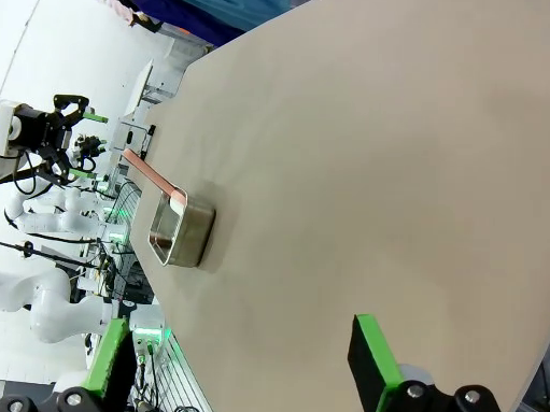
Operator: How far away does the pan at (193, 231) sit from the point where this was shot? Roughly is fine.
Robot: 60 cm.
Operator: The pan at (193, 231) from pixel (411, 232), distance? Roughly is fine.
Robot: 39 cm.
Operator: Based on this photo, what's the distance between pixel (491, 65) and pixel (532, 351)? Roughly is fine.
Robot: 21 cm.
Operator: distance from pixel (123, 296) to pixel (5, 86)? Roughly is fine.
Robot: 371 cm.
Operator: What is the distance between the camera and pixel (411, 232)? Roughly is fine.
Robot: 29 cm.
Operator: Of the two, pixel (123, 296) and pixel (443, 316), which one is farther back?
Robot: Pixel (123, 296).
